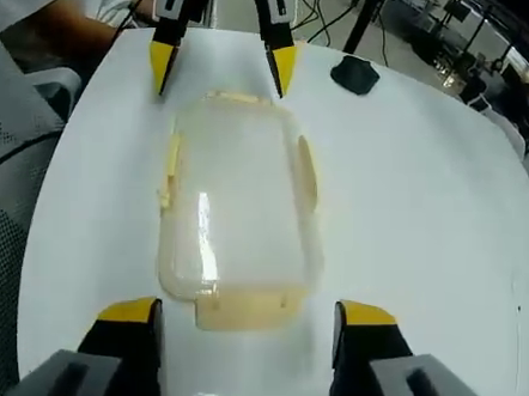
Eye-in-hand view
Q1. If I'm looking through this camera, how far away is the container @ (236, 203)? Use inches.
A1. Close to 7.3 in.

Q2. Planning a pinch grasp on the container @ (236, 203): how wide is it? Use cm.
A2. Something like 11.7 cm.

